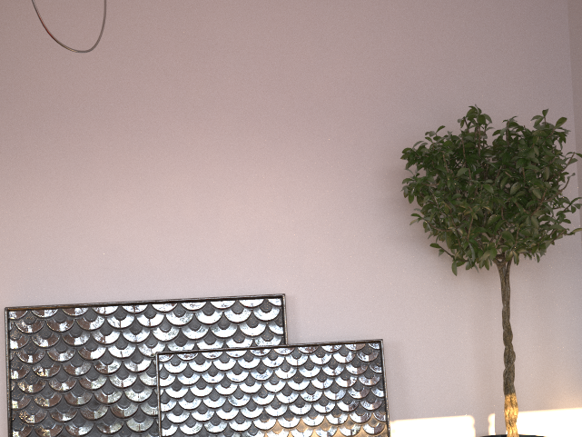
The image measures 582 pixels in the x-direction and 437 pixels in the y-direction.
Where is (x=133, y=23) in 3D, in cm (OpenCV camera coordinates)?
(-73, -90, 379)

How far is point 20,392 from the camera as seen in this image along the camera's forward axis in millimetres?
3442

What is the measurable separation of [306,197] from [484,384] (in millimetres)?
1243

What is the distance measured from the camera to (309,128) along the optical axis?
3.86 metres

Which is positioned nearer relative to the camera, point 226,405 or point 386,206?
point 226,405

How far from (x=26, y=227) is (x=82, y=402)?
0.83m

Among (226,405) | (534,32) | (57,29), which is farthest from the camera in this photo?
(534,32)

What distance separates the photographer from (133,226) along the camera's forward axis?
3690 mm

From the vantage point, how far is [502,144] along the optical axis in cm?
346

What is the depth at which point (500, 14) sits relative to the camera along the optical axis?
160 inches

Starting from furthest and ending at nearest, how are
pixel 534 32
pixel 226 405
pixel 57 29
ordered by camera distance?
pixel 534 32 > pixel 57 29 > pixel 226 405

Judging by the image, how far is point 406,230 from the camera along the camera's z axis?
3875 millimetres

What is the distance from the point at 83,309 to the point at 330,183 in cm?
129

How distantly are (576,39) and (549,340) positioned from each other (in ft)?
4.82

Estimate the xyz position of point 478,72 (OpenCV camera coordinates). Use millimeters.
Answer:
(910, -708, 4009)

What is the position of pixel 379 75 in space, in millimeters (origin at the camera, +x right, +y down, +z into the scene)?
(426, -681, 3935)

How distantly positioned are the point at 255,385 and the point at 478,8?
83.6 inches

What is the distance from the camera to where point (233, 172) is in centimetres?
378

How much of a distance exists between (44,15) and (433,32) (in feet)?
6.02

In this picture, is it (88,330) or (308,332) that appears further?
(308,332)

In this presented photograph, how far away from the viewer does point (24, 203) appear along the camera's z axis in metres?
3.63

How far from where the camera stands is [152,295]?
3.67 meters
